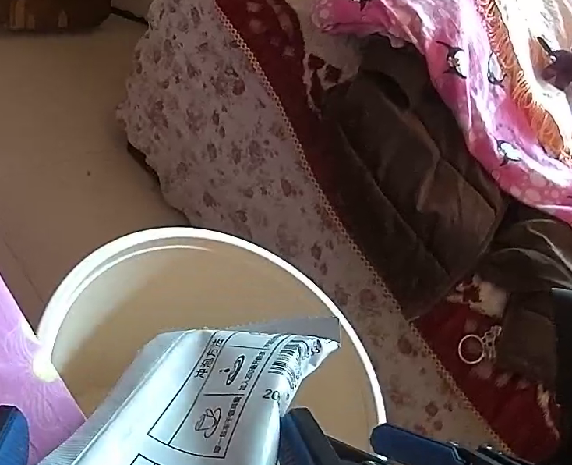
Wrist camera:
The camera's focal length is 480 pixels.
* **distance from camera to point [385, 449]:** 25.3cm
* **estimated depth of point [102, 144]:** 96.2cm
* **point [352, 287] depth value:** 64.8cm
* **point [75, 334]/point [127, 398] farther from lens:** point [75, 334]
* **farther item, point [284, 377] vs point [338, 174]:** point [338, 174]
